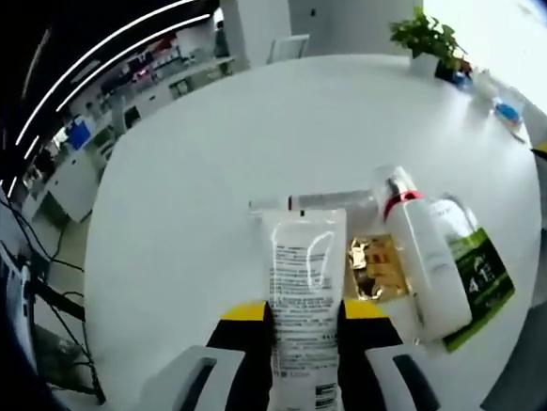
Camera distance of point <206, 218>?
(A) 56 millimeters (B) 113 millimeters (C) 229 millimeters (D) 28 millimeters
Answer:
C
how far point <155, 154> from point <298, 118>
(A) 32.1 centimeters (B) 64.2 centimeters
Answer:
A
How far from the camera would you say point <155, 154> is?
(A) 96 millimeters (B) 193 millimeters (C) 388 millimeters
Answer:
C
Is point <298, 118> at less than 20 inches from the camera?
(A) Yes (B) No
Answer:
A
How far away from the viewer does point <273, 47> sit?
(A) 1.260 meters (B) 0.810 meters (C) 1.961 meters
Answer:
B
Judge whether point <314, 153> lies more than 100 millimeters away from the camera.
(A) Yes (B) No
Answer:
A
